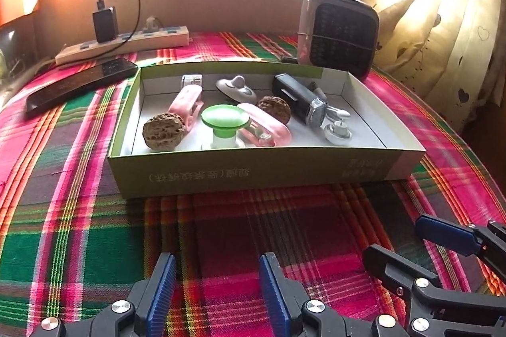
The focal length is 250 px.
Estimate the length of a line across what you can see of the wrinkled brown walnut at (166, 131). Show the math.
Real size ≈ 3.1 cm
Edges: (142, 135), (185, 129)
Size in the image = √((185 - 142)² + (135 - 129)²) = 43 px
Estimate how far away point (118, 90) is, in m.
0.255
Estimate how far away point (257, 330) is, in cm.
10.6
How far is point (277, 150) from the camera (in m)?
0.134
